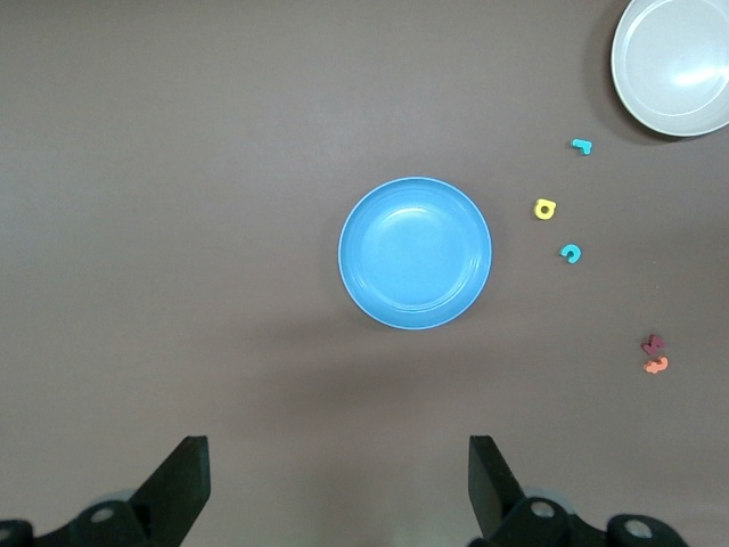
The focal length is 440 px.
Input: In the wrist-mounted camera's frame, is an up or a down shift needed to point at the blue plate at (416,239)?
Output: up
Input: How far do the fingertips need to slide left or right to match up with the blue plate? A rough figure will do.
Output: right 7cm
Input: In gripper-forward terms, how far away is the blue plate from the tips? A rough figure will do.
Output: 43cm
